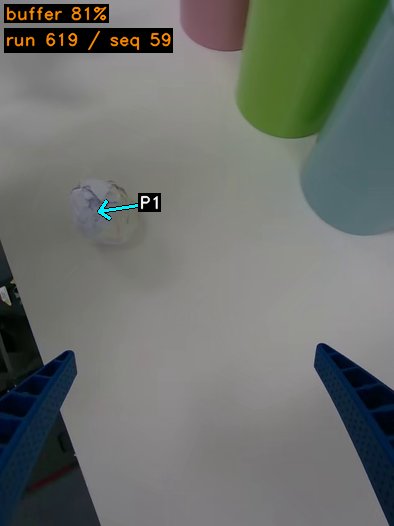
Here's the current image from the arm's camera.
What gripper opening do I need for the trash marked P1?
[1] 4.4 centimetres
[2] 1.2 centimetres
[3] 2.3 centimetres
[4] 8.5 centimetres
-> [4]
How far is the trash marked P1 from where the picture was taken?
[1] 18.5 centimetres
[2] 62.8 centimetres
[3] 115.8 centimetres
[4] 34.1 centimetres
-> [4]
